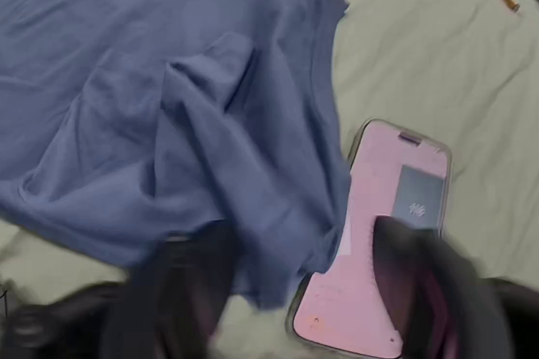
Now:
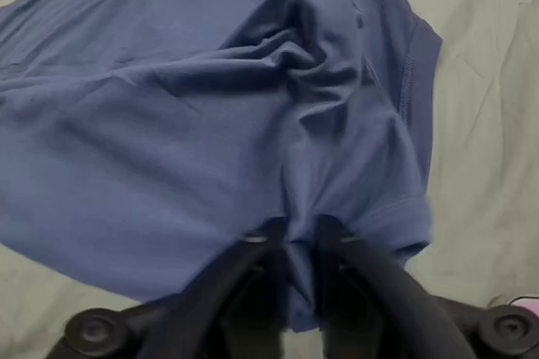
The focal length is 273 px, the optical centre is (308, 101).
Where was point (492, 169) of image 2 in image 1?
[367, 65]
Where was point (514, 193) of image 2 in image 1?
[380, 78]
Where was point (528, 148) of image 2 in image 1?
[394, 63]
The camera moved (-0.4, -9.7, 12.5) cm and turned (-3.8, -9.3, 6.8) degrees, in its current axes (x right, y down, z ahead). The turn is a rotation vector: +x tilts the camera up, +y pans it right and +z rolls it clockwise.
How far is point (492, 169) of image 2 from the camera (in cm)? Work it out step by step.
In image 1: (367, 65)
Lens distortion: too large to triangulate
Estimated depth ≈ 12.0 cm
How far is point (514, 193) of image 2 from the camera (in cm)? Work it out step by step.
In image 1: (380, 78)
Lens distortion: too large to triangulate
Estimated depth ≈ 11.2 cm
